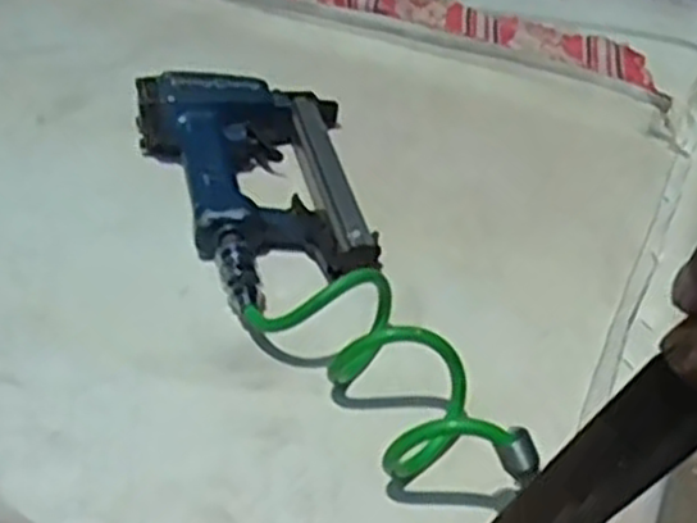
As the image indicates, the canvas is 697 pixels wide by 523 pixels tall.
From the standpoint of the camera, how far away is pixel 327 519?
442 mm

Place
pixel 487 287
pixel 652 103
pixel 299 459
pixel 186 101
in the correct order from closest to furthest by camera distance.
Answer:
pixel 299 459
pixel 487 287
pixel 186 101
pixel 652 103

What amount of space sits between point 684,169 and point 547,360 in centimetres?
25.7

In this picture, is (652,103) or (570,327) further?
(652,103)

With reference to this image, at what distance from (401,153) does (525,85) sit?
0.467ft

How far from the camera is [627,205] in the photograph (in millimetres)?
671

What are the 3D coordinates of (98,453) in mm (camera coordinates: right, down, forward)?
(-121, 92, 464)

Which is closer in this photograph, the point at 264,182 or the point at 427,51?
the point at 264,182

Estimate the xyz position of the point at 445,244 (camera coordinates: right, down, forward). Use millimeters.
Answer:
(63, -11, 620)

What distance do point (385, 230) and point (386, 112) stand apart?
0.140 metres

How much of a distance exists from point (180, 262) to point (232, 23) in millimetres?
316

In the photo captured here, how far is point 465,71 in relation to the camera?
77.0 centimetres

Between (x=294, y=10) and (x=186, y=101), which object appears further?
(x=294, y=10)

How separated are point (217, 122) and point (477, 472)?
1.019 ft

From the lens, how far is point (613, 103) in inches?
29.50

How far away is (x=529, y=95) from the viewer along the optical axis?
75.6cm

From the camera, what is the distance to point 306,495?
0.452m

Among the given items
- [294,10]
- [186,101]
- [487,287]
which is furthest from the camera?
[294,10]

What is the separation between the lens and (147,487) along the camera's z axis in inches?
17.73

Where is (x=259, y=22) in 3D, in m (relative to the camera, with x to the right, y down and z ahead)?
(-0.076, -0.205, 0.820)

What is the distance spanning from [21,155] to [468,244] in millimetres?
309

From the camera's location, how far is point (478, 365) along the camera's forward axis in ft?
1.746

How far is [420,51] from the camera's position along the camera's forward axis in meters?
0.788
